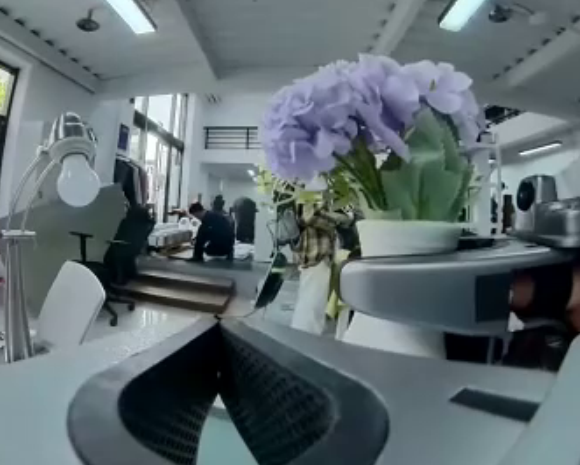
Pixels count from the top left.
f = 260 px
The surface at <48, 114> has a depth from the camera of 6.8 ft.
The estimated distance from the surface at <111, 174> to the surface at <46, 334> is 12.2 ft.
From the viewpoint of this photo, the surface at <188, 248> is 14.1 ft away.
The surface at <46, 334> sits 2.1 ft from the camera.
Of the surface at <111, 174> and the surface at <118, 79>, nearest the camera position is the surface at <118, 79>.
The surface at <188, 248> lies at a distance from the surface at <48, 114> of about 9.8 ft.
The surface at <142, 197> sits 13.1 ft from the camera.
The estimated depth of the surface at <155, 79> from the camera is 9.3 ft.
